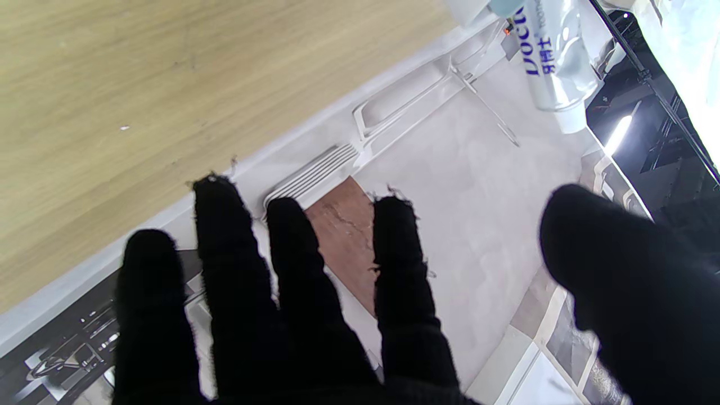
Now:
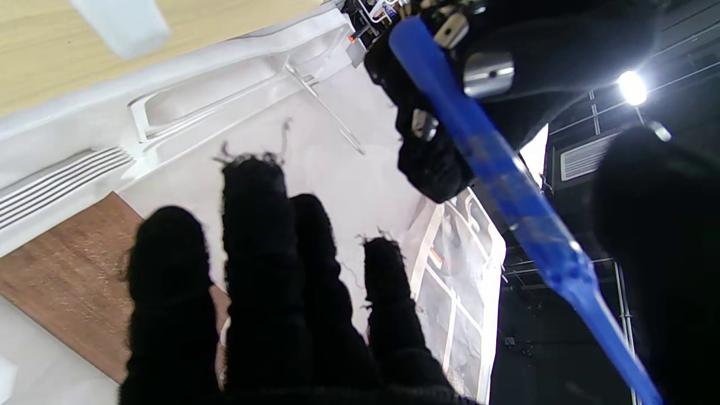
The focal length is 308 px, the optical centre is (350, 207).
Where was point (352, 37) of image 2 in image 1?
[507, 30]
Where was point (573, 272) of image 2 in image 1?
moved
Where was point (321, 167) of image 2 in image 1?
[482, 158]
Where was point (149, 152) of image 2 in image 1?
[366, 147]
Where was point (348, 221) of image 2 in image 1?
[506, 207]
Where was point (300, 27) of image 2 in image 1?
[459, 27]
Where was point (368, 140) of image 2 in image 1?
[522, 133]
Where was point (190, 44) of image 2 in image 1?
[393, 62]
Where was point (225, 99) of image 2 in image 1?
[410, 103]
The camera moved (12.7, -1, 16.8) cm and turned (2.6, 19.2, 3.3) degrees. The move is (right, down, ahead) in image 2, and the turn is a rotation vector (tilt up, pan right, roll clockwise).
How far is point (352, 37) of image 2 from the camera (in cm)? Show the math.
Match in image 1: (507, 30)
Lens distortion: small
Corrected for the turn = (507, 30) rotated by (-2.6, -19.2, -3.3) degrees = (382, 59)
Parallax in x = 382 − 352 = 30 px
Pixels from centre = 382 − 350 = 32 px
Depth = (focal length × move right − pixels from centre × move ahead) ÷ parallax = (308 × 12.7 − 32 × 16.8) ÷ 30 = (3911.6 − 537.6) ÷ 30 = 3374 ÷ 30 = 112.5 cm
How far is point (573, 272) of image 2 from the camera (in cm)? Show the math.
Match in image 1: it moved, so can't triangulate
Estimated depth ≈ 9.6 cm
